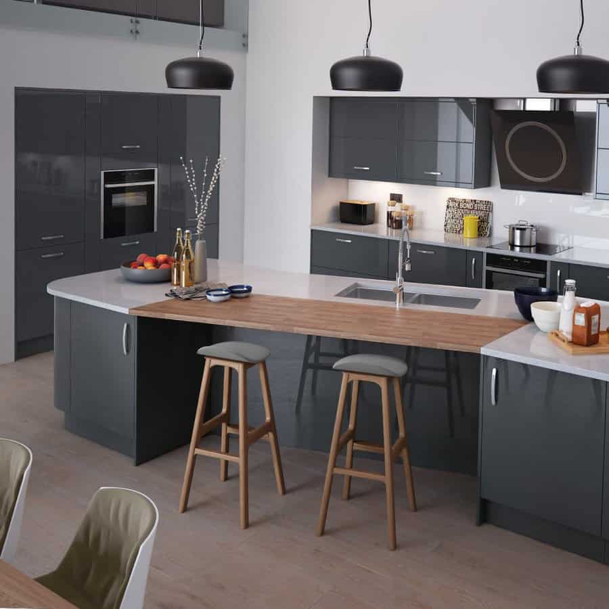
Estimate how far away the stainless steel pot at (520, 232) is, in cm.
708.2
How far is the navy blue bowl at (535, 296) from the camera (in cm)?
457.8
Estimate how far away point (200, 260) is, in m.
5.37
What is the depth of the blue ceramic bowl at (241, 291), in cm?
511.3
